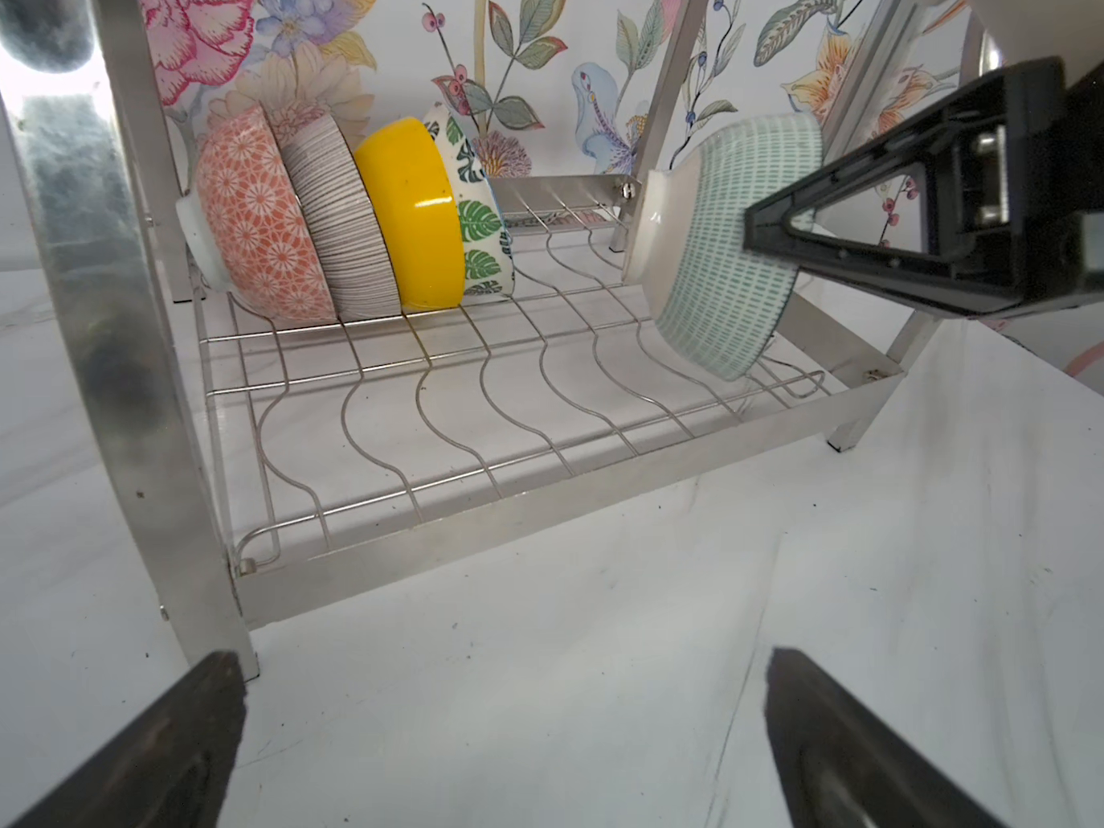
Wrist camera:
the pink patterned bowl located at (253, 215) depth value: 25 cm
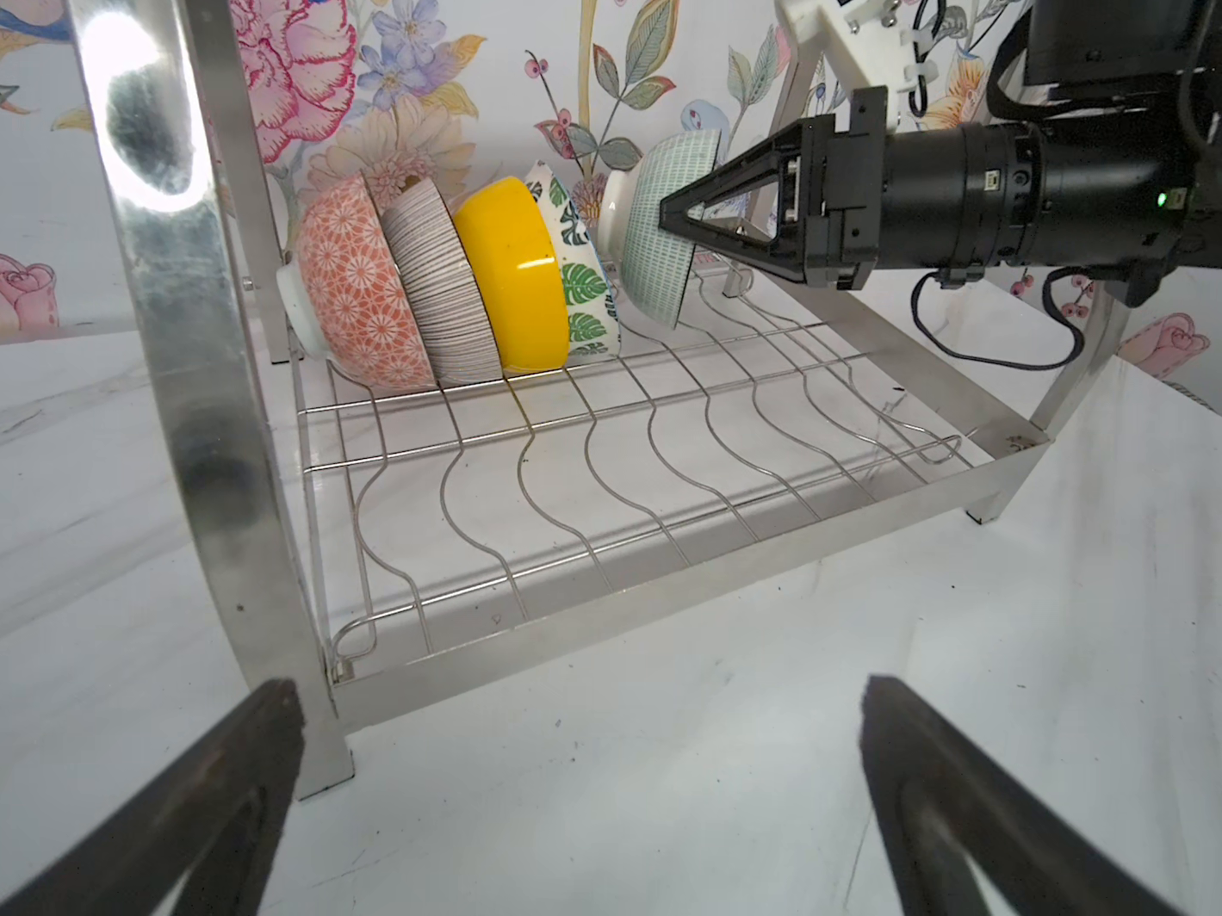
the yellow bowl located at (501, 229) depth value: 30 cm
